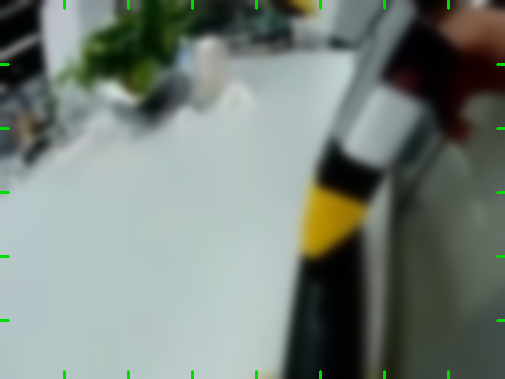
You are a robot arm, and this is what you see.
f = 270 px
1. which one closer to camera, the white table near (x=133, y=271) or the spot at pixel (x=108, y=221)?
white table near (x=133, y=271)
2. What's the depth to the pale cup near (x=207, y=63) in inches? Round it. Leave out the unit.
20
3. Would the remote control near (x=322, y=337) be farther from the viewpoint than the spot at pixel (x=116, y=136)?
No
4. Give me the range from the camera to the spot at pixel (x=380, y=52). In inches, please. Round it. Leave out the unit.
3
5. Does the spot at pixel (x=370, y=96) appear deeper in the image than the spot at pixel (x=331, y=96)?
No
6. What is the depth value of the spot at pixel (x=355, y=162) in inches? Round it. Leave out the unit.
4
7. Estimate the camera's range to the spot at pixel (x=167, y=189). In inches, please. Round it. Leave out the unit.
11
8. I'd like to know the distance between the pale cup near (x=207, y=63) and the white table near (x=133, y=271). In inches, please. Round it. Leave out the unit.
17
